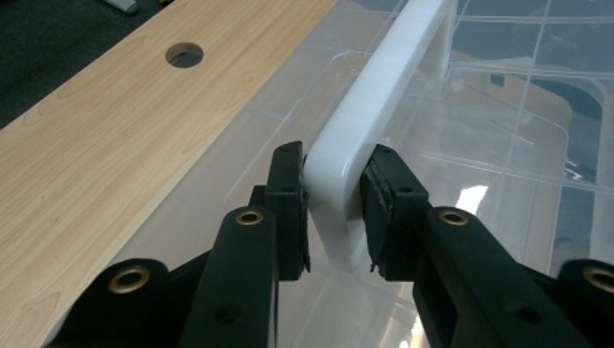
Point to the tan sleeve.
This image doesn't seem to have a tan sleeve in it.
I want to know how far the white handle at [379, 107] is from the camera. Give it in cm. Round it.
About 11 cm
